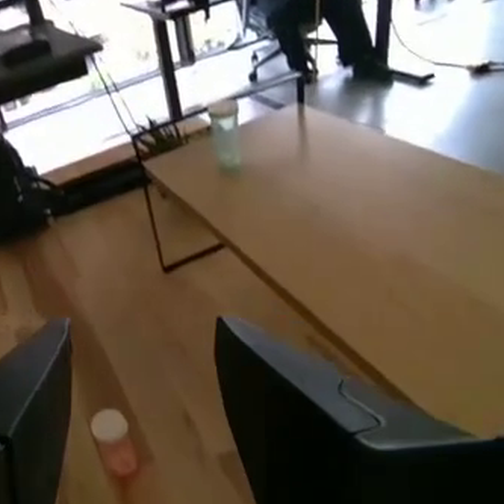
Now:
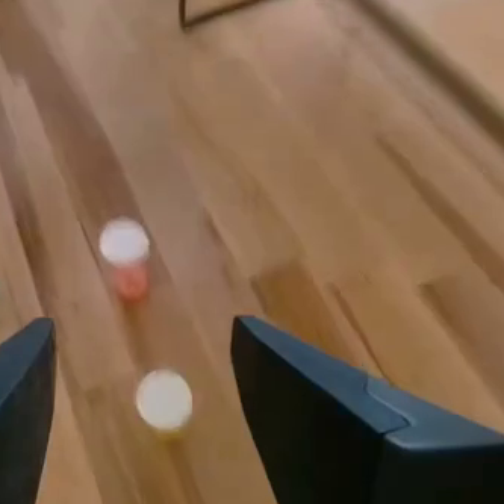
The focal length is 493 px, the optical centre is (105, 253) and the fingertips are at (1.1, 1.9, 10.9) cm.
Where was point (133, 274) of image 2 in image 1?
[124, 455]
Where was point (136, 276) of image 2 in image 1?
[127, 457]
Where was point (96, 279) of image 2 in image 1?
[96, 462]
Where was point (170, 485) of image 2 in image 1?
out of view
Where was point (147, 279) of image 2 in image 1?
[136, 460]
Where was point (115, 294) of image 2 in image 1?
[111, 473]
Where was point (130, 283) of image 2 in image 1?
[122, 462]
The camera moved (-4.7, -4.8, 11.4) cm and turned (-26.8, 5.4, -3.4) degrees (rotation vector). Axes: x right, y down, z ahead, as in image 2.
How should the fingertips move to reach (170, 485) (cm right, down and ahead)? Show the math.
Same point in image 1: out of view, so can't triangulate
Depth: about 27.1 cm
Right of the camera = (x - centre x) * depth / focal length = (170 - 105) * 27.1 / 493 = 3.6 cm
Down from the camera = (y - centre y) * depth / focal length = (485 - 253) * 27.1 / 493 = 12.8 cm
Offset = (right, down, depth) - fingertips = (3.6, 12.8, 27.1) - (1.1, 1.9, 10.9) = (2.5, 10.9, 16.2) cm
Between the fingers? no
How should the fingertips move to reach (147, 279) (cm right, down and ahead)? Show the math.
Same point in image 1: (136, 460)
Lens distortion: small
Without the rotation = (136, 460) rotated by (26.8, -5.4, 3.4) degrees = (83, 218)
Shift in x = 83 - 147 = -64 px
Pixels from centre = 83 - 105 = -22 px
Depth = (focal length * move right - pixels from centre * move ahead) / shift = (493 * (-4.7) - (-22) * 11.4) / (-64) = (-2317.1 - (-250.8)) / (-64) = -2066.3 / (-64) = 32.3 cm
Right of the camera = (x - centre x) * depth / focal length = (147 - 105) * 32.3 / 493 = 2.8 cm
Down from the camera = (y - centre y) * depth / focal length = (279 - 253) * 32.3 / 493 = 1.7 cm
Offset = (right, down, depth) - fingertips = (2.8, 1.7, 32.3) - (1.1, 1.9, 10.9) = (1.7, -0.2, 21.4) cm
Between the fingers? no
